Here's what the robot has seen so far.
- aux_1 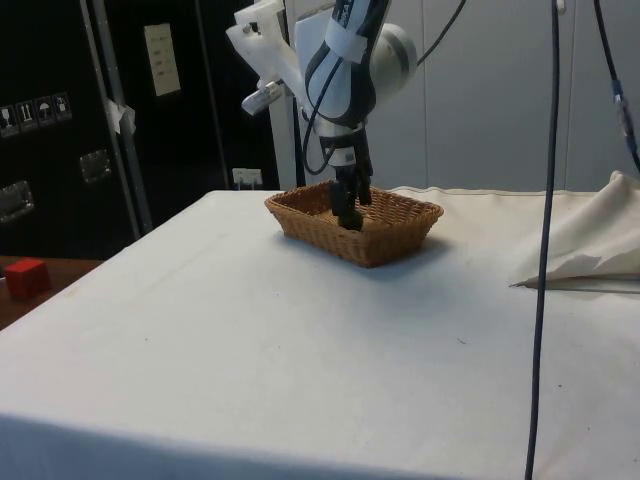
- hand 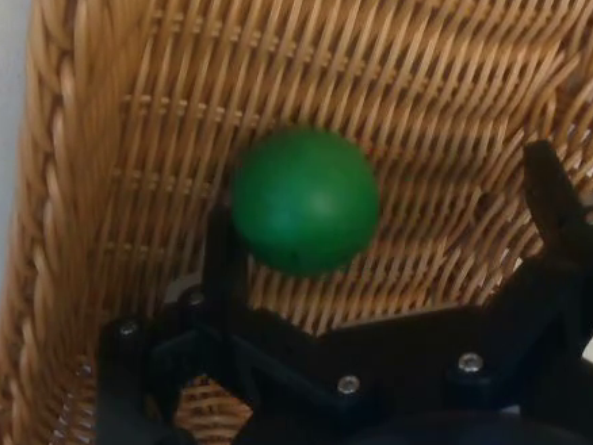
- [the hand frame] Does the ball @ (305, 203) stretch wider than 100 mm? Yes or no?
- no
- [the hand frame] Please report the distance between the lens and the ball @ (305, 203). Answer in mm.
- 225 mm
